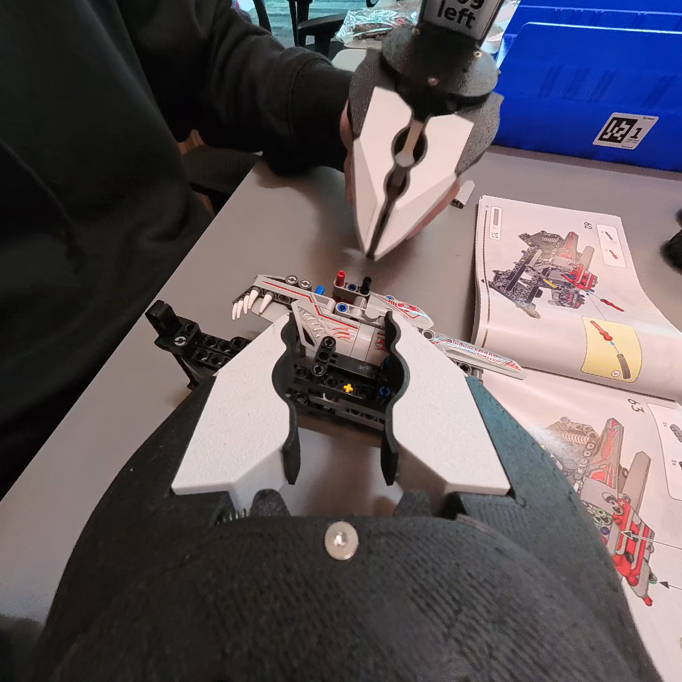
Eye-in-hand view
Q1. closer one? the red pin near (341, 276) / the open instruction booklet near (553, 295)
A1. the red pin

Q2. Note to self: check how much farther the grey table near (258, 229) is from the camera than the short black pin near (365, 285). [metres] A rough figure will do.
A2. 0.11 m

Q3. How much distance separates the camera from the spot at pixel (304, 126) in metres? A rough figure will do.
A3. 0.28 m

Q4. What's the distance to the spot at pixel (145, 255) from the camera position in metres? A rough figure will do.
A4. 0.25 m

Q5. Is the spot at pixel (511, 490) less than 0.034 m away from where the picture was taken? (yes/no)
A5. no

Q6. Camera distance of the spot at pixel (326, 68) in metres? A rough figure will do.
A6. 0.26 m

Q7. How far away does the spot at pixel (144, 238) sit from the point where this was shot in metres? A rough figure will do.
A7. 0.25 m

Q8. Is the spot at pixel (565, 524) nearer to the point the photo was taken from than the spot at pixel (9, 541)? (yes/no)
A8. yes

